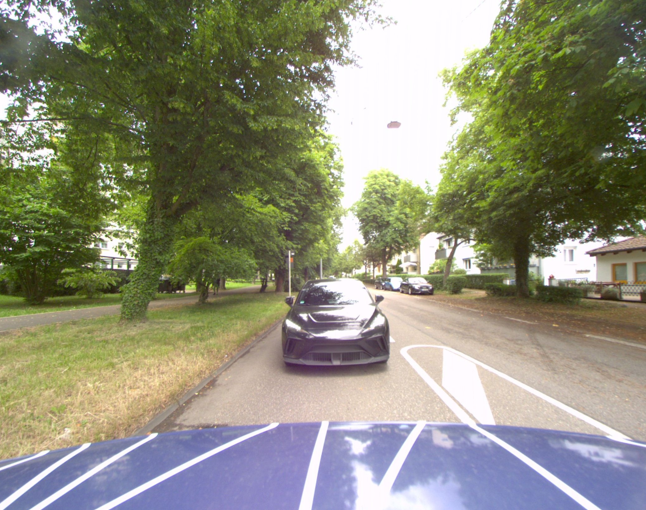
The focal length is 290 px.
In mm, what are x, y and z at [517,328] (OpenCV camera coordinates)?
(5713, 2175, 8176)

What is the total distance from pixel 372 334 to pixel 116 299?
19.5 m

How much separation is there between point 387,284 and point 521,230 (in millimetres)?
17912

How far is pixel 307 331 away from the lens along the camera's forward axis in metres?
4.43

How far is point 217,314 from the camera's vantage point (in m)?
11.1

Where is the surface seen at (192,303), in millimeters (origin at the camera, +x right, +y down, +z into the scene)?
(-7095, 2687, 15457)

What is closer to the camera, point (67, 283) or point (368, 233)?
point (67, 283)

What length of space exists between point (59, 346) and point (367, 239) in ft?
130

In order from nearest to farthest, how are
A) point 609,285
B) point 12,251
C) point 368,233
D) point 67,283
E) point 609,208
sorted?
point 609,208
point 12,251
point 609,285
point 67,283
point 368,233

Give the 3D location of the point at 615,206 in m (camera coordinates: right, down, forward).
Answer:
(11.96, -1.95, 11.77)

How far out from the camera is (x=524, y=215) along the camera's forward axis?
11.8 m

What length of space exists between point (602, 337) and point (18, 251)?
2265 centimetres

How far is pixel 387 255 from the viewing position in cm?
4294

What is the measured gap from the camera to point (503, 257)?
17.0 meters

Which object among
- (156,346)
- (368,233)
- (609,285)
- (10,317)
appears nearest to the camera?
(156,346)

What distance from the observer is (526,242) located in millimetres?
13971

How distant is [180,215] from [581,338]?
10.5 m

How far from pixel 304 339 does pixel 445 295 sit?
1928 cm

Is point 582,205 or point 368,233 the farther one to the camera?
point 368,233

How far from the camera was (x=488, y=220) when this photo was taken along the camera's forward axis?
37.9 ft

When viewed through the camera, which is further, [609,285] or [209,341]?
[609,285]

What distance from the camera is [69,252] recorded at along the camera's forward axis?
14.2 m

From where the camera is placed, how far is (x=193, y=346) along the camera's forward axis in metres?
5.83
